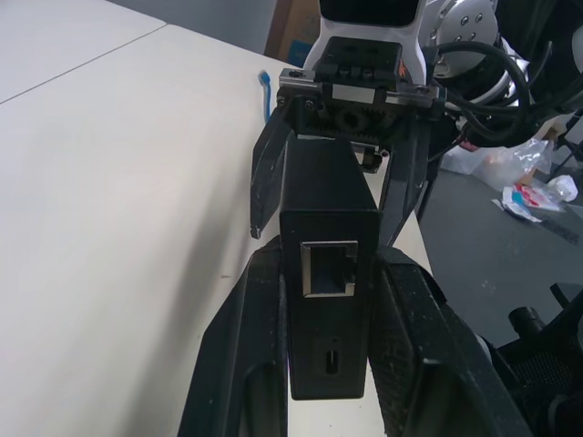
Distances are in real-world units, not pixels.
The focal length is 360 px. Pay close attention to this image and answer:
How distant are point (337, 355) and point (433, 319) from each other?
3.2cm

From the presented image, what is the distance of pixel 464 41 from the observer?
9.12 inches

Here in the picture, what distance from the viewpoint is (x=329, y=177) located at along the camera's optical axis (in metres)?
0.09

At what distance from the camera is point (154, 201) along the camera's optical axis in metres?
0.25

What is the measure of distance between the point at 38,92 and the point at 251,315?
354mm

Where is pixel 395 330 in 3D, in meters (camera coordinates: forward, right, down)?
(0.066, 0.019, 0.021)

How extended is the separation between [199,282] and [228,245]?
3.8 cm

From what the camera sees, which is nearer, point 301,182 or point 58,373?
point 301,182

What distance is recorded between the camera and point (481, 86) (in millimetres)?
254

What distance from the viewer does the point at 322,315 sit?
0.274ft

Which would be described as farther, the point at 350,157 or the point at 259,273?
the point at 350,157

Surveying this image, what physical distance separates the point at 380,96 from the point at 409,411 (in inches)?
4.93

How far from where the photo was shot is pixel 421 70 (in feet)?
0.58

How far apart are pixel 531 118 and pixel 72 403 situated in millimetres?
290

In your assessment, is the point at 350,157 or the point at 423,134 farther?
the point at 423,134

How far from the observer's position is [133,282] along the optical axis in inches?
7.91

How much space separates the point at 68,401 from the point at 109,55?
1.310ft

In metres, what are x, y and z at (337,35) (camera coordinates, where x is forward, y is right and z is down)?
(0.167, 0.022, -0.086)

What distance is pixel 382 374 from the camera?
7.5 cm

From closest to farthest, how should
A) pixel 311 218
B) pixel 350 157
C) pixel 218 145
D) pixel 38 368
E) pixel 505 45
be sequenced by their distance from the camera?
pixel 311 218 → pixel 350 157 → pixel 38 368 → pixel 505 45 → pixel 218 145

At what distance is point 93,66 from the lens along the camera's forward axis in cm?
38.2

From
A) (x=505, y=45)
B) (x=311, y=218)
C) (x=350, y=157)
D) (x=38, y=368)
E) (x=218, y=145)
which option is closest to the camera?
(x=311, y=218)

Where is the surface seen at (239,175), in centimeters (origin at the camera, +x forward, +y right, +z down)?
(31.1, -4.5, -3.9)
